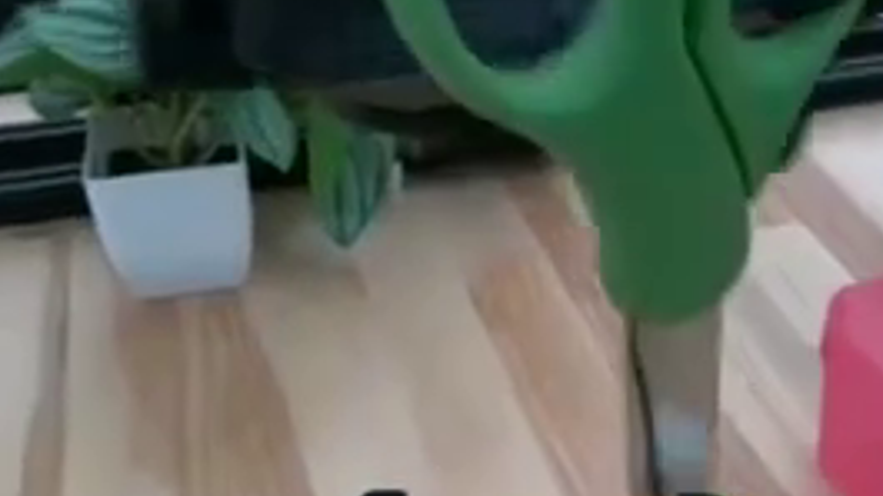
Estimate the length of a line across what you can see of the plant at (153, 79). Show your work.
Physical span ≈ 16.5 cm
Edges: (13, 21), (391, 178)
Apparent span = √((391 - 13)² + (178 - 21)²) = 409 px
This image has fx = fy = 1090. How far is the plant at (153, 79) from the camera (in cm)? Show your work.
Depth = focal length · physical span / apparent span = 1090 · 16.5 / 409 = 44.0 cm
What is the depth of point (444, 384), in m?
0.449
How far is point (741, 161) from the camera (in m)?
0.112
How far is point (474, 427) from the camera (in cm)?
42.9
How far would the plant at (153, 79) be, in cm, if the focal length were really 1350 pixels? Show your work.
Depth = focal length · physical span / apparent span = 1350 · 16.5 / 409 = 54.5 cm
